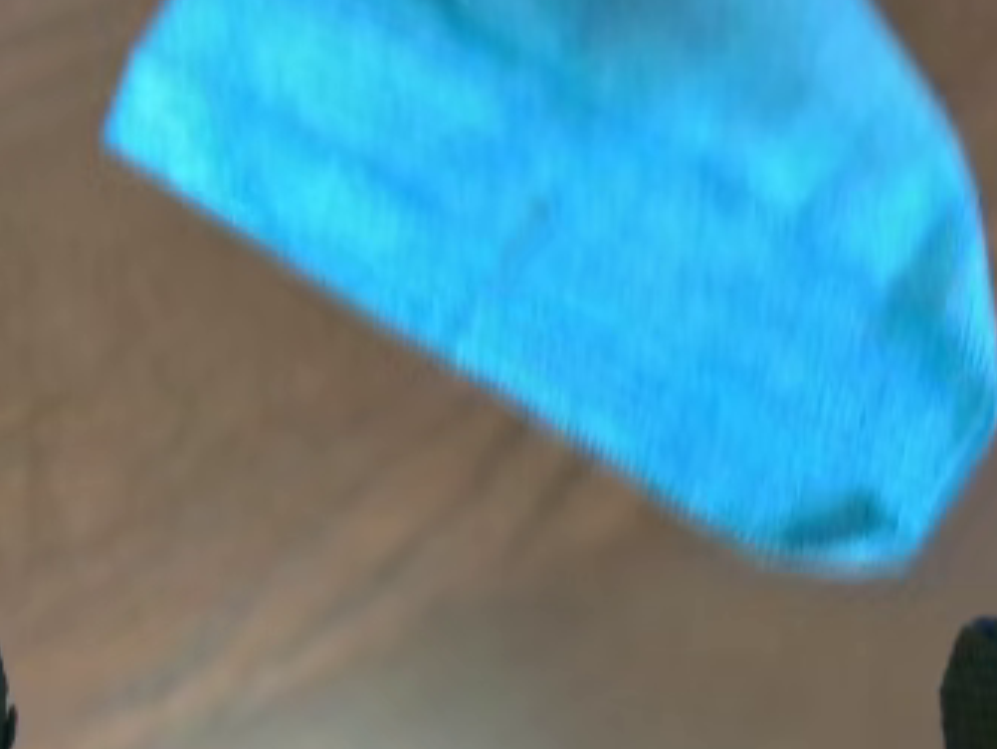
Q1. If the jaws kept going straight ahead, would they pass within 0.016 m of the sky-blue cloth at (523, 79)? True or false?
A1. false

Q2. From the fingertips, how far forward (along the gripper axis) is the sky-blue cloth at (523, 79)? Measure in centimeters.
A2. Something like 24.8 cm.

